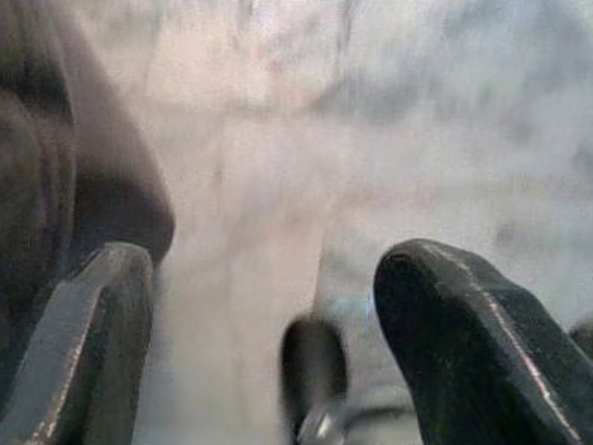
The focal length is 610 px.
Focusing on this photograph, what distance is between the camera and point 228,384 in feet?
2.10

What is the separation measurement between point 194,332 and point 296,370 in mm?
114

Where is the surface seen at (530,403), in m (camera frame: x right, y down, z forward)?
(0.023, 0.018, 0.064)

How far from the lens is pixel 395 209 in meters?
0.66

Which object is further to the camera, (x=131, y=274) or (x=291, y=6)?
(x=291, y=6)

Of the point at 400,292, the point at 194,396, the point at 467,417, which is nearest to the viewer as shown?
the point at 467,417

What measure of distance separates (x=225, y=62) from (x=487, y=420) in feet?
2.06

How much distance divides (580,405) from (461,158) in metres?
0.62

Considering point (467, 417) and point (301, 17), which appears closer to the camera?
point (467, 417)

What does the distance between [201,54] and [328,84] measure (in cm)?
14.0

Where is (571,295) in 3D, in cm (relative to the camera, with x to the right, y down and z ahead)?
(28.1, 7.5, 66.3)

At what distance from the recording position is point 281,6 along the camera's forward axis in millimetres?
664

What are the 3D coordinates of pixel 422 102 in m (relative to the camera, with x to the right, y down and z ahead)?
(0.131, -0.126, 0.664)

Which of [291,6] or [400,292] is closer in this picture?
[400,292]

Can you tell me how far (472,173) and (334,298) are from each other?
0.19 m

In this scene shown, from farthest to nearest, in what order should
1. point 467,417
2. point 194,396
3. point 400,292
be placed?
1. point 194,396
2. point 400,292
3. point 467,417

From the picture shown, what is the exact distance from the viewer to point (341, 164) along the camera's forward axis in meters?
0.66

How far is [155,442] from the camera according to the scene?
0.63 m

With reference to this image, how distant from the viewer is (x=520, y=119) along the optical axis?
668 mm

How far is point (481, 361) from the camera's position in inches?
2.81

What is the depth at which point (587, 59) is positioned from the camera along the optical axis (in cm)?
67.3

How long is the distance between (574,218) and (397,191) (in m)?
0.18

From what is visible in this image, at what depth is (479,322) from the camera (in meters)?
0.07
